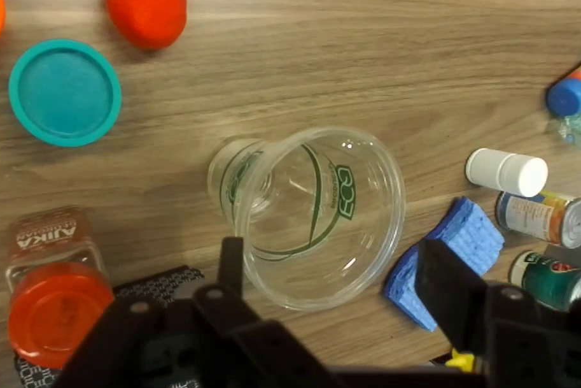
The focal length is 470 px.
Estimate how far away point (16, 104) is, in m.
0.217
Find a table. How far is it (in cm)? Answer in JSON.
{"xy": [410, 62], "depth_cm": 36.7}
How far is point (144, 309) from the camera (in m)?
0.111
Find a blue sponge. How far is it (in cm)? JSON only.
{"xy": [468, 232], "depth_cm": 40.4}
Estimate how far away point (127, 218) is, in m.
0.307
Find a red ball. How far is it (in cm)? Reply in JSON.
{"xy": [147, 6], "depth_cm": 24.0}
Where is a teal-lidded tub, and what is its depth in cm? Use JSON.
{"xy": [65, 93], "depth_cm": 22.9}
